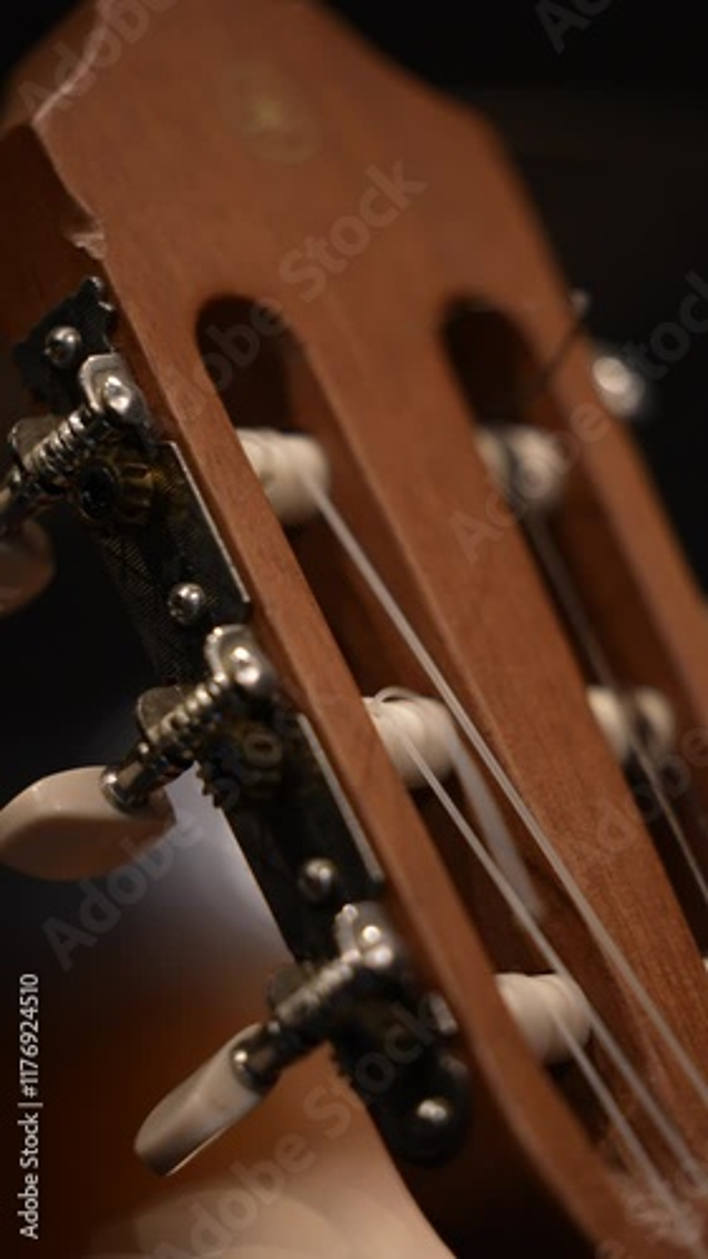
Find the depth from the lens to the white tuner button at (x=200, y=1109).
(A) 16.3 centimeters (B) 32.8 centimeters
(B)
